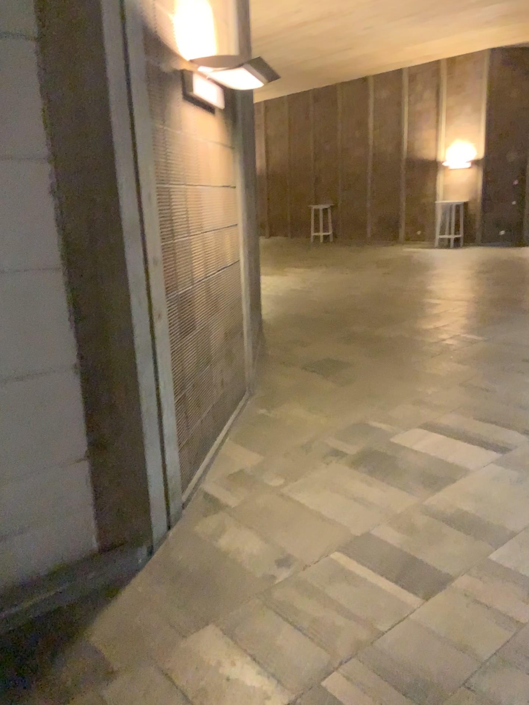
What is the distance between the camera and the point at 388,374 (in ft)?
16.1

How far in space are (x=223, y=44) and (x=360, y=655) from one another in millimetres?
3474

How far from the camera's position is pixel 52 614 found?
2.18 meters

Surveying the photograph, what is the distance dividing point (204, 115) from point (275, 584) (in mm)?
2453

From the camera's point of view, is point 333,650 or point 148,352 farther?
point 148,352

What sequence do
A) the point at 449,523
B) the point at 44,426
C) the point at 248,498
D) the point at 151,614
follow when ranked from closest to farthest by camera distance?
the point at 151,614
the point at 44,426
the point at 449,523
the point at 248,498

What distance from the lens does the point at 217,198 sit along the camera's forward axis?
362 centimetres

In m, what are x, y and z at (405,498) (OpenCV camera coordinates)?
(0.71, 0.77, 2.94)

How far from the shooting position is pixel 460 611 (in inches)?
83.8

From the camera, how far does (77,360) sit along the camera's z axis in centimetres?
236

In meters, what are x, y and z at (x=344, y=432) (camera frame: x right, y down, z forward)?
(0.53, 0.57, 3.80)

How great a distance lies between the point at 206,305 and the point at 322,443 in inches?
44.0

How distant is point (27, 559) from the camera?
93.3 inches

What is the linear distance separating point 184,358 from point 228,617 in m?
1.29

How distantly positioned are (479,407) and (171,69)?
2976 mm

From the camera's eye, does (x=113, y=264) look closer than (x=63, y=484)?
Yes

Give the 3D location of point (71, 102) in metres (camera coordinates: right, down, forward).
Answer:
(-0.69, -0.88, 2.12)

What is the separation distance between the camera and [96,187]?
219 cm

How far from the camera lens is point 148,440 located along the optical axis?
2.48m

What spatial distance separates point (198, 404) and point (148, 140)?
144cm

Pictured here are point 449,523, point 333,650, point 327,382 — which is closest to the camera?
point 333,650

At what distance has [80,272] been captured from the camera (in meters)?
2.28
